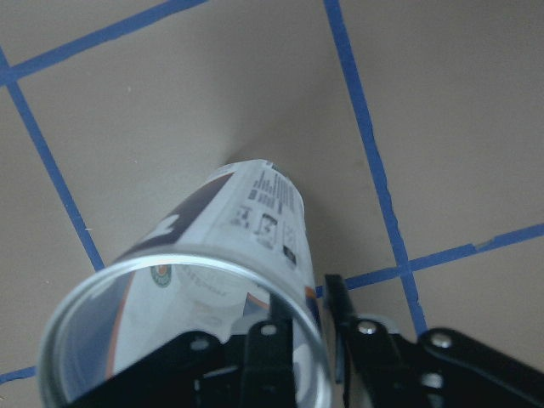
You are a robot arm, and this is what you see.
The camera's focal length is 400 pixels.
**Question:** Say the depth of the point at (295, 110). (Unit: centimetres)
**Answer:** 29.2 centimetres

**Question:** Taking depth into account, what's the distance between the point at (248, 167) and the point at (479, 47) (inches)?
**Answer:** 7.1 inches

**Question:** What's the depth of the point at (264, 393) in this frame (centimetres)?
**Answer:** 7.9 centimetres

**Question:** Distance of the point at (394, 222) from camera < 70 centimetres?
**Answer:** Yes

